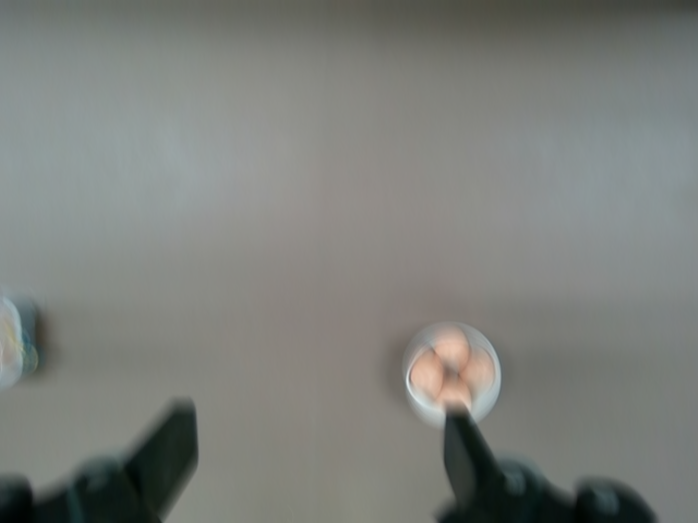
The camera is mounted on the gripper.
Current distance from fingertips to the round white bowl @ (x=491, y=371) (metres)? 0.418 meters.
